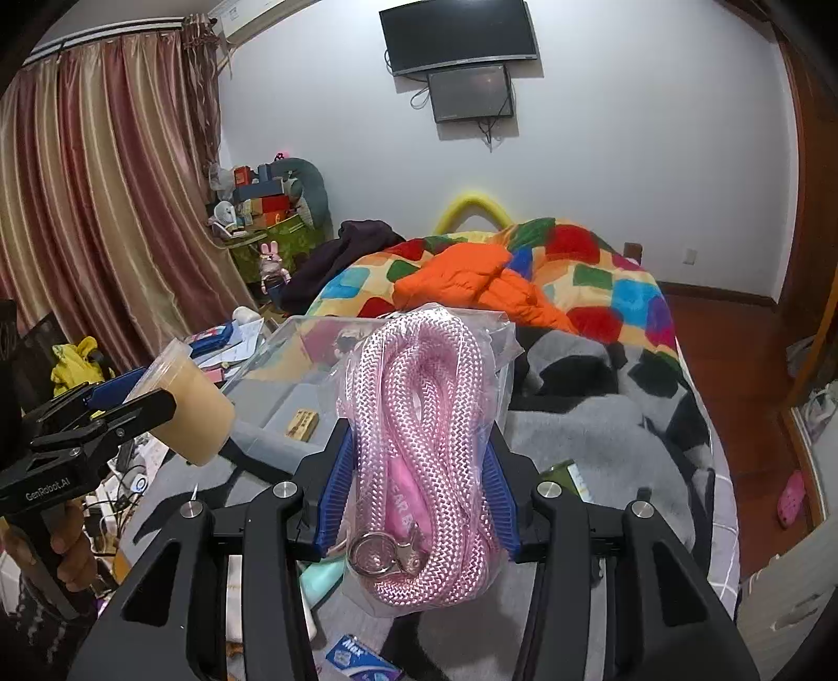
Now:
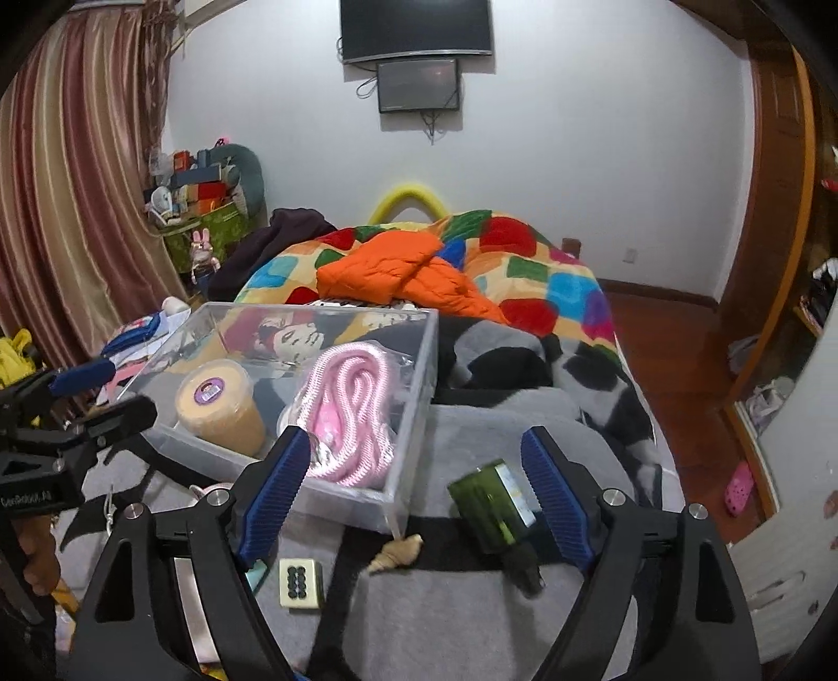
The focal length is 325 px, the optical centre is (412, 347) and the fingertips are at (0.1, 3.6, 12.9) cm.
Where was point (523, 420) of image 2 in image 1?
[590, 425]
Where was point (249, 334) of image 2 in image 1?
[327, 344]
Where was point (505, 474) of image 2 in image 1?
[575, 473]
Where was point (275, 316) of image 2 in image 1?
[353, 327]
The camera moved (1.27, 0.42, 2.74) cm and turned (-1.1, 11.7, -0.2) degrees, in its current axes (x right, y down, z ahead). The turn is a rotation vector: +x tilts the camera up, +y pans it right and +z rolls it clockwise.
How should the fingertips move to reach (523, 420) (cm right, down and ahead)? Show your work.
Match in image 1: (590, 425)
Lens distortion: too large to triangulate
Depth ≈ 24.1 cm
Right of the camera ≈ 8.8 cm
Down from the camera ≈ 5.7 cm
Offset = (right, down, depth) − fingertips = (8.8, 5.7, 24.1) − (0.1, 3.6, 12.9) = (8.7, 2.1, 11.2) cm
Between the fingers? no
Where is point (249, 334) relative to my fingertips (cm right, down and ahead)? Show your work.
Match in image 1: (327, 344)
Lens distortion: too large to triangulate
Depth ≈ 31.2 cm
Right of the camera ≈ -17.3 cm
Down from the camera ≈ -1.4 cm
Offset = (right, down, depth) − fingertips = (-17.3, -1.4, 31.2) − (0.1, 3.6, 12.9) = (-17.4, -5.0, 18.3) cm
Between the fingers? no
